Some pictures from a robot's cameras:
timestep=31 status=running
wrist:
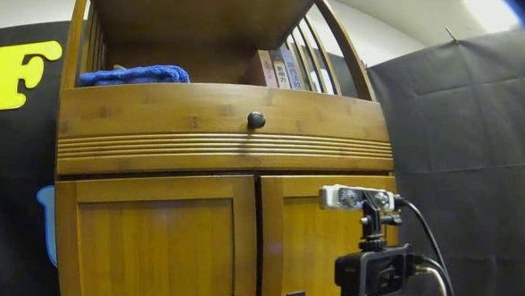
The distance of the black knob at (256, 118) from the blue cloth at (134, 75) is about nine inches.
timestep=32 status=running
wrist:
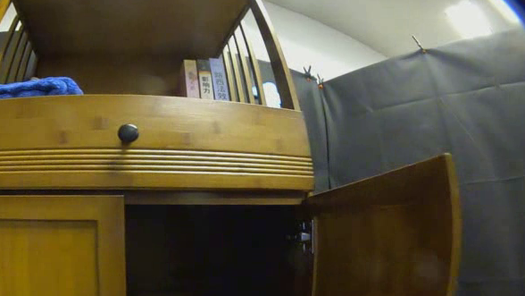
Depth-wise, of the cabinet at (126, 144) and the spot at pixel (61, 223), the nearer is the spot at pixel (61, 223).
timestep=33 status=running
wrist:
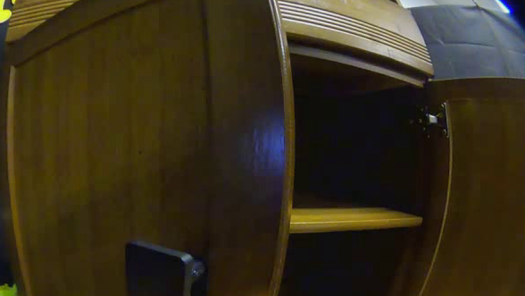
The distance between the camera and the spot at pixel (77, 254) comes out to six inches.
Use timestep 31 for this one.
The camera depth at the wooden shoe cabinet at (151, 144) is fifteen inches.
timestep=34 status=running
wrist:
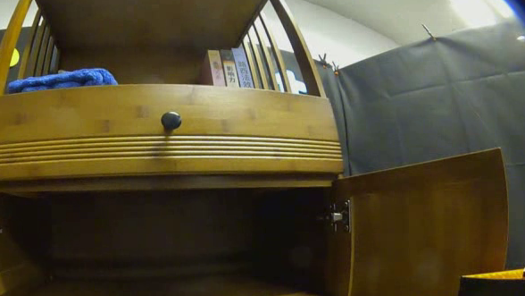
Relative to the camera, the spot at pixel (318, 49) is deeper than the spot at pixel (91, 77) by forty-six inches.
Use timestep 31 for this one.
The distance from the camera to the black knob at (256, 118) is seventeen inches.
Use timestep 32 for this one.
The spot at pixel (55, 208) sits eleven inches from the camera.
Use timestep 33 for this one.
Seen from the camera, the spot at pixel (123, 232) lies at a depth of six inches.
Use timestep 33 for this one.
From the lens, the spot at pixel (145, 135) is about six inches away.
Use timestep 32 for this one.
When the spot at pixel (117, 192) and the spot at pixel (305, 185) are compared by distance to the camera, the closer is the spot at pixel (117, 192).
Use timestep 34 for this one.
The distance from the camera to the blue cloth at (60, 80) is fifteen inches.
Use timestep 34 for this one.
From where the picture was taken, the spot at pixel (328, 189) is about nineteen inches away.
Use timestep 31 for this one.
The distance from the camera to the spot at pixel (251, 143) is seventeen inches.
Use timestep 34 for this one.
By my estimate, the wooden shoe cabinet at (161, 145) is thirteen inches from the camera.
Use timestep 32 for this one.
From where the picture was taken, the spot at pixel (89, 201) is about twelve inches away.
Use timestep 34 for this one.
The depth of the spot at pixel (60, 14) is twenty-two inches.
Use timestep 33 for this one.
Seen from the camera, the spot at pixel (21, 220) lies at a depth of seven inches.
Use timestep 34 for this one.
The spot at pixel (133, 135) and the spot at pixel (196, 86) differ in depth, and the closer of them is the spot at pixel (133, 135).
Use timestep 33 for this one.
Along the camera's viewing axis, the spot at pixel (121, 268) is six inches out.
